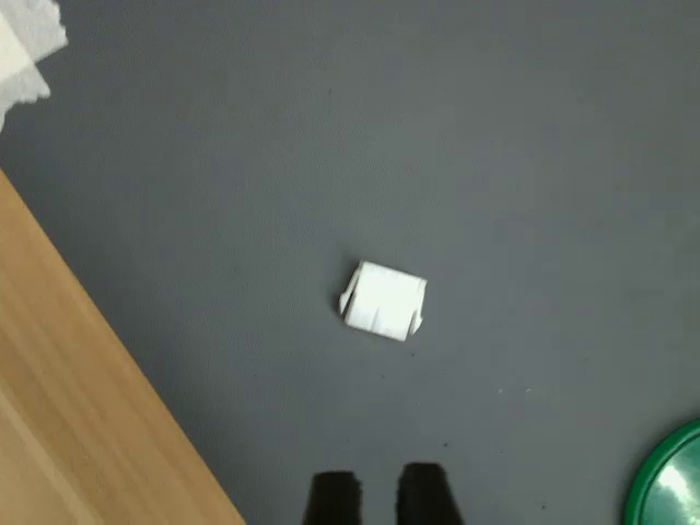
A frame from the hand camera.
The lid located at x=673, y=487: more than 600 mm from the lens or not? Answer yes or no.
No
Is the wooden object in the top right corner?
No, the wooden object is at the lower left of the photo.
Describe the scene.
A small white plastic piece that looks like a connector lies on a dark grey surface, with two dark gripper fingers at the bottom edge. A light brown wooden object is at the lower left, and part of a round green object is at the lower right. Something white with ragged edges, like tape or paper, is in the top left corner.
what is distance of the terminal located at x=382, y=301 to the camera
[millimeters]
246
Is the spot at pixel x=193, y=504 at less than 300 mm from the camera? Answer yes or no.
Yes
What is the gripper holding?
The gripper isn't holding anything; its dark fingers are empty.
